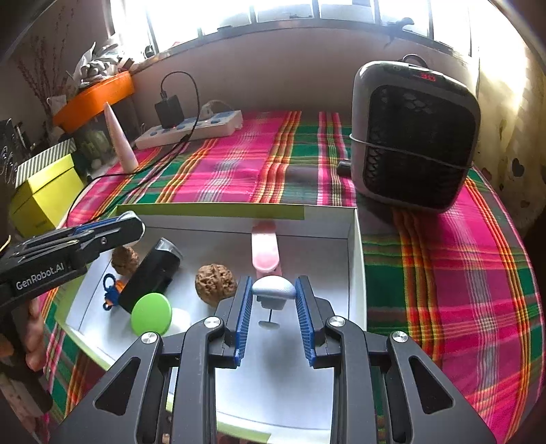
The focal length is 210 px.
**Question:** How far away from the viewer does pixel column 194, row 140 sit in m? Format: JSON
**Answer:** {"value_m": 0.355}

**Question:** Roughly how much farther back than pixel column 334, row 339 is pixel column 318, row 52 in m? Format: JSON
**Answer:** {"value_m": 0.248}

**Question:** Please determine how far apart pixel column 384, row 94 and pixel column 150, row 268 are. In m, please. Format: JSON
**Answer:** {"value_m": 0.218}

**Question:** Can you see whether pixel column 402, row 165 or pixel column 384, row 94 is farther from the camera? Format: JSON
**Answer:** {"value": "pixel column 402, row 165"}

